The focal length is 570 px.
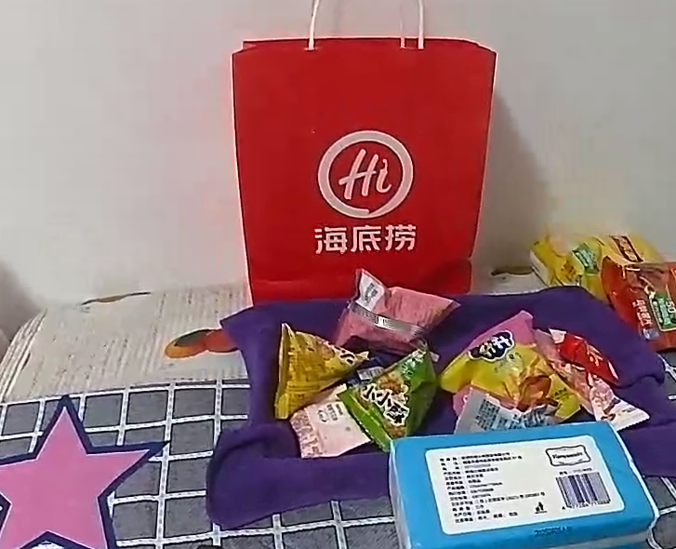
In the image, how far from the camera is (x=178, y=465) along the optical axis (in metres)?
0.410

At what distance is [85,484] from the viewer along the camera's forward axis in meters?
0.395

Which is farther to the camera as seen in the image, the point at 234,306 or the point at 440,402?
the point at 234,306

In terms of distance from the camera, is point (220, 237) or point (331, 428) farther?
point (220, 237)

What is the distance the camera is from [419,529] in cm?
28.8

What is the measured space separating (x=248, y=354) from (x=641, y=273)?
1.309ft

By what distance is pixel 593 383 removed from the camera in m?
0.433

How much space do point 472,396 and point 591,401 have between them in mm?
99

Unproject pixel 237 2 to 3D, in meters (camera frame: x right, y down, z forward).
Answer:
(-0.112, -0.281, 0.536)

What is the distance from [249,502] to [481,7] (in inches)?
20.85

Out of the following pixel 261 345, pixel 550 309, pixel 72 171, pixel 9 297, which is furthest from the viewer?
pixel 9 297

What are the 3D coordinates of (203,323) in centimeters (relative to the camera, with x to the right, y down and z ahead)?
(-14.3, 4.7, 59.3)

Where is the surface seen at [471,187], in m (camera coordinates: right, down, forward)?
(0.123, -0.084, 0.528)

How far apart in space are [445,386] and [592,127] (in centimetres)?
40.7

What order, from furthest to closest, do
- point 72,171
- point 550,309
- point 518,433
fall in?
point 72,171 > point 550,309 > point 518,433

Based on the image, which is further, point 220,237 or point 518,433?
point 220,237

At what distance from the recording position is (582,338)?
18.81 inches

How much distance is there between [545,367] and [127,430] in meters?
0.344

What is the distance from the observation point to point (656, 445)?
371mm

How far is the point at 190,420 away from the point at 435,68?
14.07 inches

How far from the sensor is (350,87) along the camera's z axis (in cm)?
47.4

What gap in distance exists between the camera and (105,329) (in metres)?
0.586

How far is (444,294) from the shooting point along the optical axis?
57.8 cm
